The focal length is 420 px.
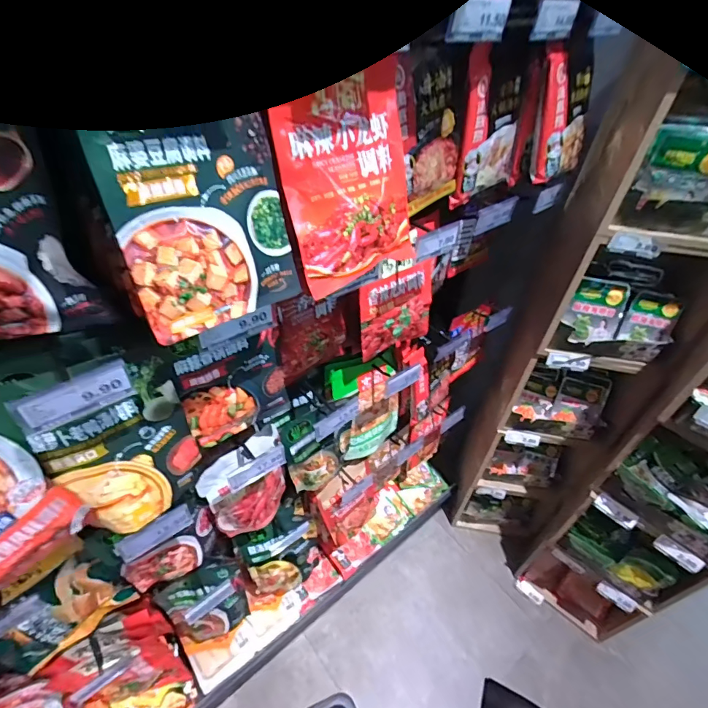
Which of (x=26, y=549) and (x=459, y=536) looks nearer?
(x=26, y=549)

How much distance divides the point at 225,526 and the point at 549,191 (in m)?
0.91

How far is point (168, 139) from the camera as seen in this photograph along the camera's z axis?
0.36 m

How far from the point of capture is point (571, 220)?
0.89 m

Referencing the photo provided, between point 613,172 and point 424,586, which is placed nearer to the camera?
point 613,172

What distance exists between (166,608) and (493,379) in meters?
1.09

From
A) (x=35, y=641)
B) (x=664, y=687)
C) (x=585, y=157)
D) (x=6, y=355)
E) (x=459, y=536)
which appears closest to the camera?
(x=6, y=355)

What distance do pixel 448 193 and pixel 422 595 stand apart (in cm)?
123.2

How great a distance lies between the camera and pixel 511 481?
1328 millimetres

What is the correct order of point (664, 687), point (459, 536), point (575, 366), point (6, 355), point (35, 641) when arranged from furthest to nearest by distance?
1. point (459, 536)
2. point (664, 687)
3. point (575, 366)
4. point (35, 641)
5. point (6, 355)

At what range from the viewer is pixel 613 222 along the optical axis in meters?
0.74

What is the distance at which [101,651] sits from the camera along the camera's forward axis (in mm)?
831

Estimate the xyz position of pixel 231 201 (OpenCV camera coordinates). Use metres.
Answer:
(-0.120, -0.149, 0.413)

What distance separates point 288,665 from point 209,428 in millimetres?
990

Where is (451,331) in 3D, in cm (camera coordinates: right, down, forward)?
(25.0, -5.9, 108.5)

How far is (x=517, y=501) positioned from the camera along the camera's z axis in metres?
1.41

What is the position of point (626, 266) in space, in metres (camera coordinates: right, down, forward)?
(0.564, -0.182, 0.876)

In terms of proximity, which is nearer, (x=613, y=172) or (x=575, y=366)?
(x=613, y=172)

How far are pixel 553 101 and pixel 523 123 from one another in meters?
0.06

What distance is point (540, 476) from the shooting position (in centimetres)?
130.6

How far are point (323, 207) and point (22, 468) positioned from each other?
445mm

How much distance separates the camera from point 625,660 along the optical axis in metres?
1.19

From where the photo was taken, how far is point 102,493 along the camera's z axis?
534 mm
